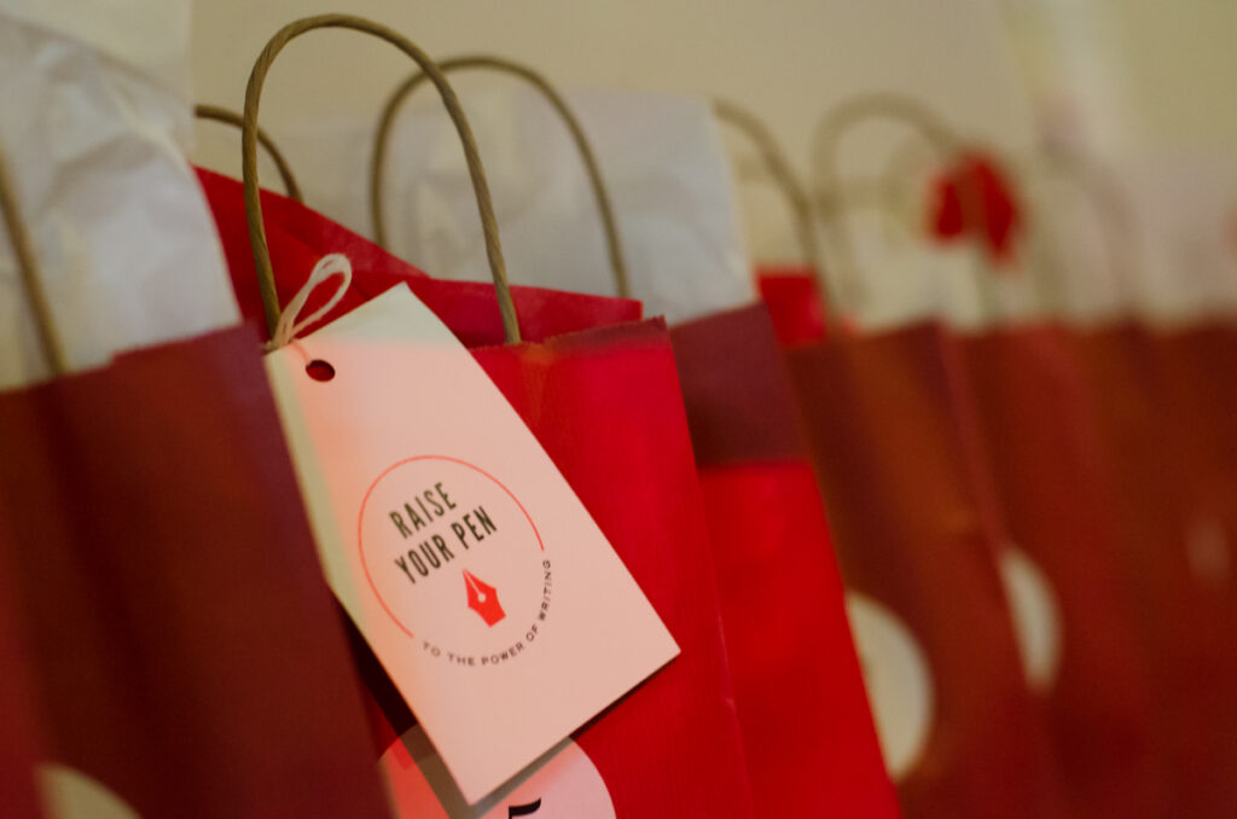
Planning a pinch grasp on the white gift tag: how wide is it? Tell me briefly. Around 49 mm, I'd say.
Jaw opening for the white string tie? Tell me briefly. Close to 7 mm.
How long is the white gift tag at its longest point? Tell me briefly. That's around 92 mm.
